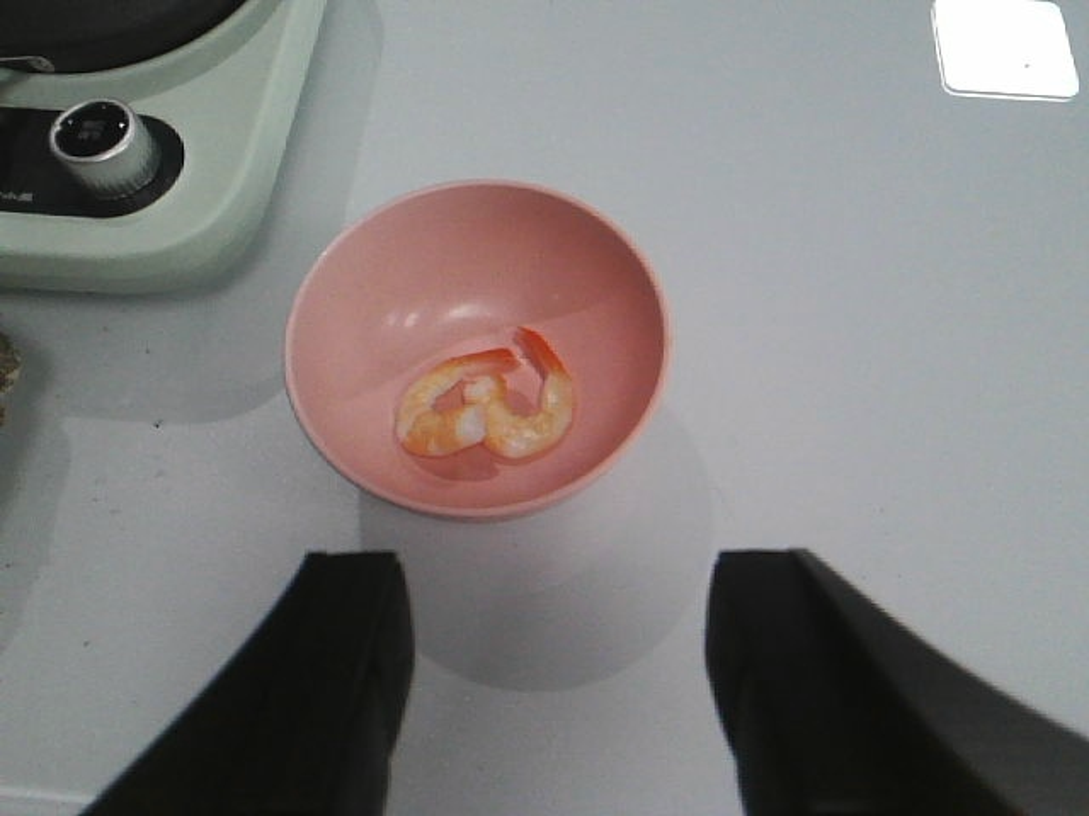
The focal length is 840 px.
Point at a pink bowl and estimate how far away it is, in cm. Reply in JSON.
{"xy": [455, 264], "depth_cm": 34.0}
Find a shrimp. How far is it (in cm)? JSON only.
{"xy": [429, 432], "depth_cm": 32.0}
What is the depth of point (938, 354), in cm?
35.4
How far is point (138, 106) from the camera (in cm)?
34.3
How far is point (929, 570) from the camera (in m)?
0.314
